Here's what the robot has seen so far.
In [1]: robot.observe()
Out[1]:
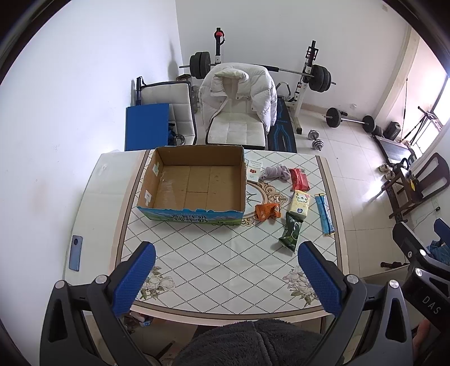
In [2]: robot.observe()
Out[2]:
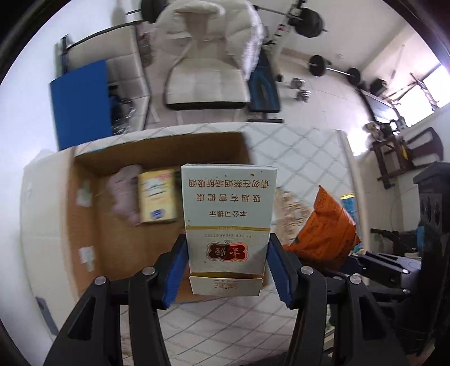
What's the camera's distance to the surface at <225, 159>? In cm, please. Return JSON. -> {"result_cm": 36.5}
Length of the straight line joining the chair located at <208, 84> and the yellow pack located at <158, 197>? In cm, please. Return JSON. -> {"result_cm": 73.6}
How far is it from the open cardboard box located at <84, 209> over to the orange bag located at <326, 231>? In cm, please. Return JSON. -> {"result_cm": 39.6}
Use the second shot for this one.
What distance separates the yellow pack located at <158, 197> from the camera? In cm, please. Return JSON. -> {"result_cm": 29.4}
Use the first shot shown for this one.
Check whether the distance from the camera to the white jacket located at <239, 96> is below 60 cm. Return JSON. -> {"result": false}
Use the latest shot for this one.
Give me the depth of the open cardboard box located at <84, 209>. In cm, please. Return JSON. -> {"result_cm": 25.9}
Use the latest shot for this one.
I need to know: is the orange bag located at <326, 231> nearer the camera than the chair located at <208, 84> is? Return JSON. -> {"result": true}
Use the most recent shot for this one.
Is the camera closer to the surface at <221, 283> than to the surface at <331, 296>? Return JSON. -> {"result": false}
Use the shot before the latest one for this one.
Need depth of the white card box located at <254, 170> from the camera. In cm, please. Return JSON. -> {"result_cm": 68.5}
